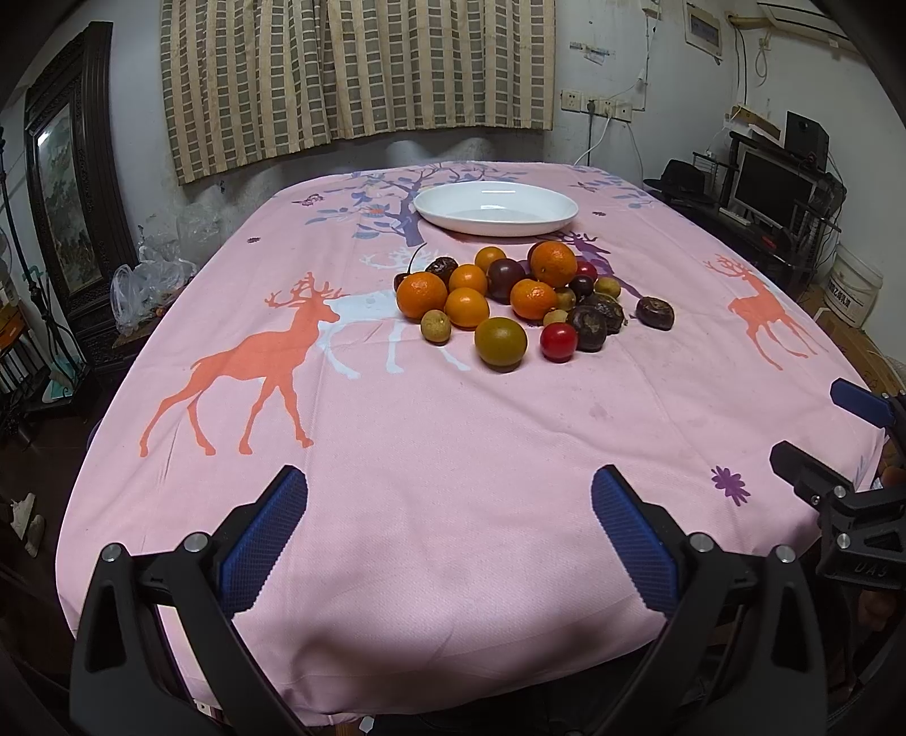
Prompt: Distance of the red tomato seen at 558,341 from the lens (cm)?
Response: 25.5

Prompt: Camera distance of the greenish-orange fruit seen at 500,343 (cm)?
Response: 25.1

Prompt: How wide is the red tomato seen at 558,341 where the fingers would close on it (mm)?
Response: 29

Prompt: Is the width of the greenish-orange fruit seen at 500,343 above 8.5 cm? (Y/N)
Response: N

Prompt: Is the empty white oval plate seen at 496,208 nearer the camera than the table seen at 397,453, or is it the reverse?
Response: table

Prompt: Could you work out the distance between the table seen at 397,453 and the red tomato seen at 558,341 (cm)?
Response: 14.4

